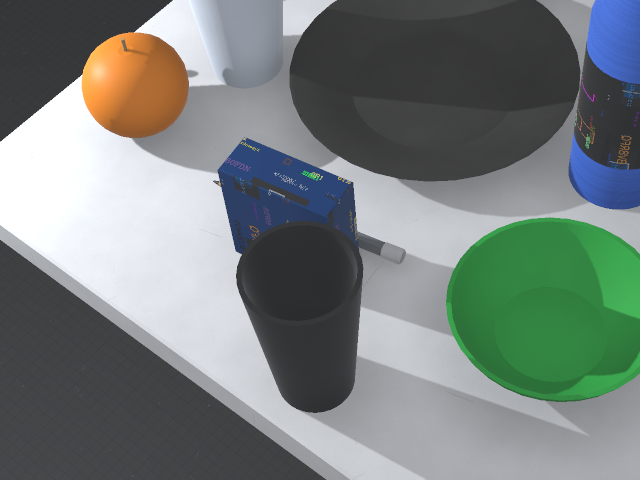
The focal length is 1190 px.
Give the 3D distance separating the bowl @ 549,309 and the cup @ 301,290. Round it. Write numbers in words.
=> Six inches
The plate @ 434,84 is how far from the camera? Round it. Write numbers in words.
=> Thirty-three inches
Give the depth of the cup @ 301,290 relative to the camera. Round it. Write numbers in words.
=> Twenty-six inches
